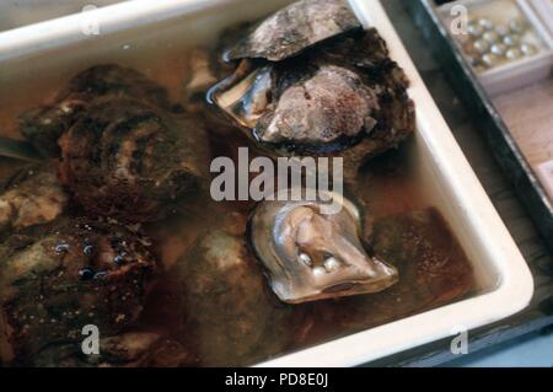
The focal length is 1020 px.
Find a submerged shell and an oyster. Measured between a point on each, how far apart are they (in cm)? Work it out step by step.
Submerged shell: at (316, 251), depth ≈ 48.9 cm
Oyster: at (322, 101), depth ≈ 50.5 cm
Offset in the image plane ≈ 7.4 cm
Depth offset = 50.5 − 48.9 = 1.6 cm
Total distance = √(offset in the image plane² + depth offset²) = √(7.4² + 1.6²) = 7.6 cm
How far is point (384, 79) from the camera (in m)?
0.527
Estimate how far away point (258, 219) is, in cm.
51.0
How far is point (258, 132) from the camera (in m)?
0.524
